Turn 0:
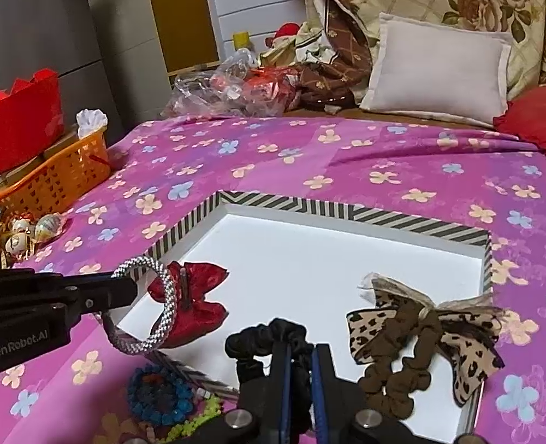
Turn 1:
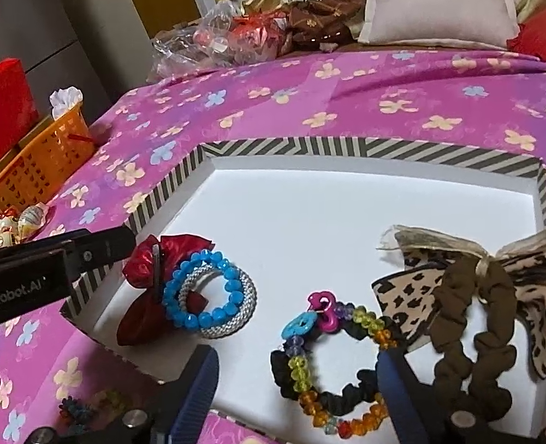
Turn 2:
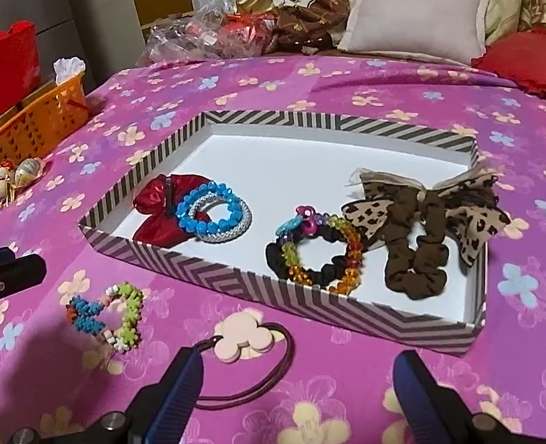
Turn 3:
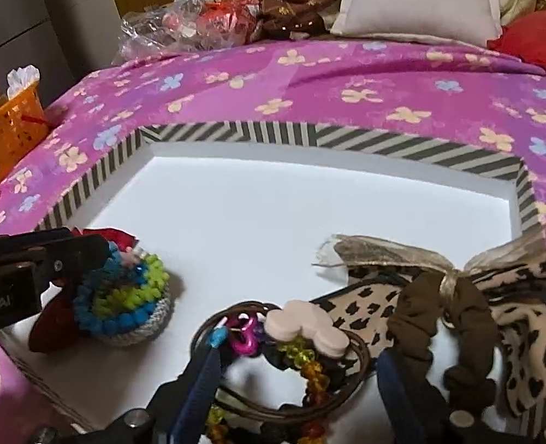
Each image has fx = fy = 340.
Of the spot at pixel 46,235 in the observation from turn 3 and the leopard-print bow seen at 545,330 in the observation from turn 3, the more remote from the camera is the spot at pixel 46,235 in the observation from turn 3.
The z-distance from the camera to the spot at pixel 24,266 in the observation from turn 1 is one hundred one millimetres.
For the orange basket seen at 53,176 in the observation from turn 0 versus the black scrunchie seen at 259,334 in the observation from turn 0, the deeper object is the orange basket.
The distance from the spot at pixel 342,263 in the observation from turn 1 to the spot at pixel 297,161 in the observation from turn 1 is one hundred twenty-five millimetres.
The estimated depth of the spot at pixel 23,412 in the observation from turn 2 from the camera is one hundred seventy-six millimetres.
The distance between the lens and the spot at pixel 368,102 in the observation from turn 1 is three hundred ninety-nine millimetres.
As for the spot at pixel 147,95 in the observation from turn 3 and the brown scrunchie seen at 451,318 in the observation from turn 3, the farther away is the spot at pixel 147,95 in the observation from turn 3.
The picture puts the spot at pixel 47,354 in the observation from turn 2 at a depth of two hundred sixteen millimetres.
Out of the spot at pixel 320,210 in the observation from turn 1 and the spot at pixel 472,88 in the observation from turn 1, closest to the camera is the spot at pixel 320,210 in the observation from turn 1.
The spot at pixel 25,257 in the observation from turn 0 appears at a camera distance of four hundred ninety millimetres.
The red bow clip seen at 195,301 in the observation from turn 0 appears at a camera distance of three hundred one millimetres.
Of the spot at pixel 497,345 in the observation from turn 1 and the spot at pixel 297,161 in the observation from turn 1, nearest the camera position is the spot at pixel 497,345 in the observation from turn 1.
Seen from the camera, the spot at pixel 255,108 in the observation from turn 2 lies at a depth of four hundred eighty-one millimetres.
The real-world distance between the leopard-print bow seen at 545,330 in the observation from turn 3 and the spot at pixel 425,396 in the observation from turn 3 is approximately sixty millimetres.
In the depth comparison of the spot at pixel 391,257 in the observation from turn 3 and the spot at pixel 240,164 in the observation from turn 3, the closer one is the spot at pixel 391,257 in the observation from turn 3.
